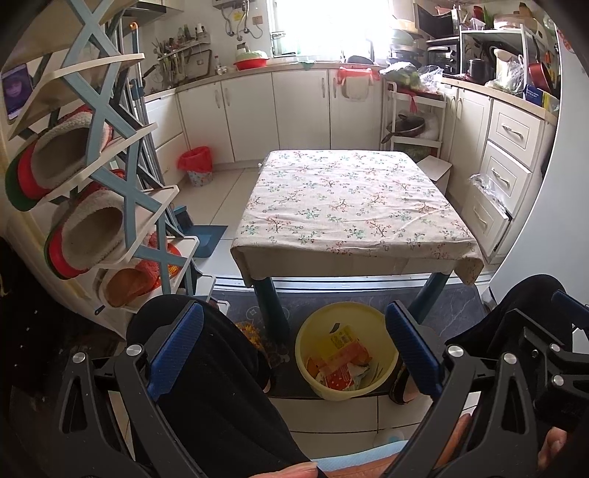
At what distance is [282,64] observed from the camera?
115.2 centimetres

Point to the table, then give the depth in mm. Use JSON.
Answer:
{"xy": [350, 210], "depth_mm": 475}

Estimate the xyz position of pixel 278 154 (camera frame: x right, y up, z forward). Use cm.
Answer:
(-5.1, 29.1, 74.1)

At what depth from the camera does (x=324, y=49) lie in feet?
4.671

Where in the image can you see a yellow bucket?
[309,342]

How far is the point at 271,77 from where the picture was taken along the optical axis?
121.6cm

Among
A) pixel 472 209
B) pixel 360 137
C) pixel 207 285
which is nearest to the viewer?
pixel 207 285

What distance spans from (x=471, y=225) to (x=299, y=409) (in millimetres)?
1104

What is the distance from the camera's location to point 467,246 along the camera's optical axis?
1.177 feet

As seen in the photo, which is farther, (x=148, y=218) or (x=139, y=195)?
(x=148, y=218)

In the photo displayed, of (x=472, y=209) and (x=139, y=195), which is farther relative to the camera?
(x=472, y=209)

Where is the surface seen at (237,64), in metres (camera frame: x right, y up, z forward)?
(-0.403, 1.272, 1.255)

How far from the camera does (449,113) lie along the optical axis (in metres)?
0.967

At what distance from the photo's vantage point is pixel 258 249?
15.94 inches

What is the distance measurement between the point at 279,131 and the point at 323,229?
1.310m

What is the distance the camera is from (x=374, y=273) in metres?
0.428

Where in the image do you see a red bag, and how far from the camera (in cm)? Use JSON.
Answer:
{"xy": [197, 166], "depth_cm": 146.0}

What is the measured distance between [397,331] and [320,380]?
21.32 inches

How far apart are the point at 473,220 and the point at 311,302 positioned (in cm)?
88.4

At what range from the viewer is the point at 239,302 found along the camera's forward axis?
81.3cm
